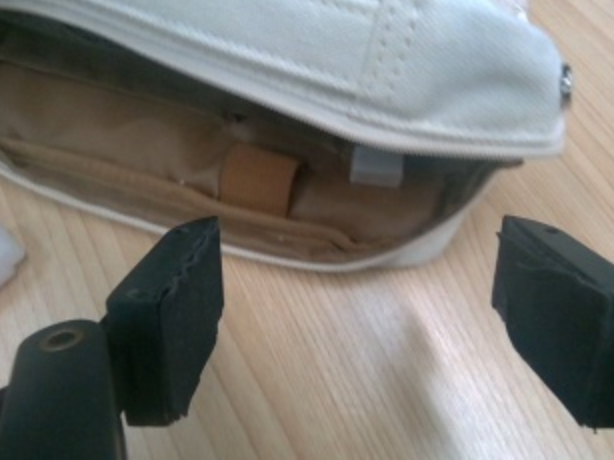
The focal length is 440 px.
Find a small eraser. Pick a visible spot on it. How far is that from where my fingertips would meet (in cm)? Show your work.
Where the fingertips would meet: pixel (355, 244), depth ≈ 11.2 cm
Small eraser: pixel (377, 165), depth ≈ 15.0 cm
Ahead = object depth − fingertip depth = 15.0 − 11.2 = 3.8 cm
Right of the fingertips ≈ 1.0 cm
Down from the fingertips ≈ -2.5 cm
Straight-line distance = √(ahead² + right² + down²) = √(3.8² + 1.0² + (-2.5)²) = 4.7 cm
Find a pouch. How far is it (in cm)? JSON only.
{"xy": [311, 109], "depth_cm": 10.9}
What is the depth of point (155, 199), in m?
0.158
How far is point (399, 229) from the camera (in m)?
0.148
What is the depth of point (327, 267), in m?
0.145
